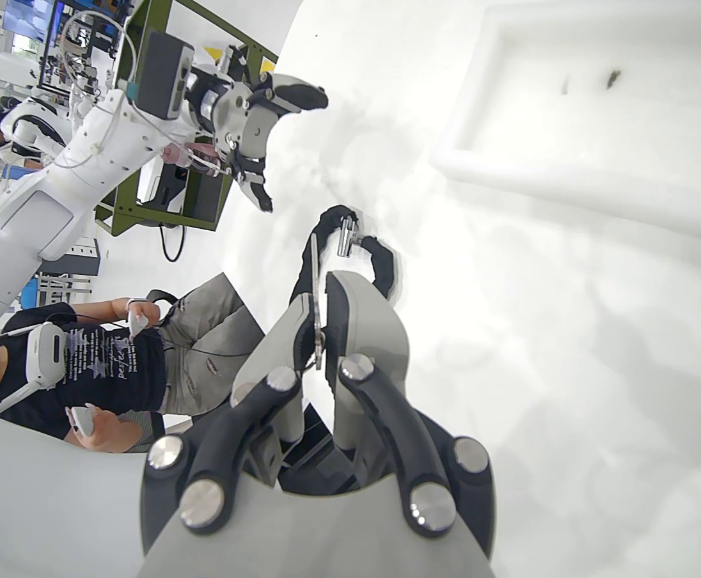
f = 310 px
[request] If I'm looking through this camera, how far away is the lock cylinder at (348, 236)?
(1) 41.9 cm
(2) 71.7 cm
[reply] (1) 41.9 cm
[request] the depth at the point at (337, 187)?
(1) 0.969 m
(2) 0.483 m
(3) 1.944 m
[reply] (2) 0.483 m
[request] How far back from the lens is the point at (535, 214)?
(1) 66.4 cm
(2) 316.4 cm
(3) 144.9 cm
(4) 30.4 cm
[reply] (4) 30.4 cm
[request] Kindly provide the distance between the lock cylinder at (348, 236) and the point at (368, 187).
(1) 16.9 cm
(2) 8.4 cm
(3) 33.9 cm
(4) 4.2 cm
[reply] (2) 8.4 cm
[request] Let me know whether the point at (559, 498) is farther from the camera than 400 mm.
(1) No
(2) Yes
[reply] (1) No
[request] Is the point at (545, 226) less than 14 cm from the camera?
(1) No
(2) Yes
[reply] (1) No
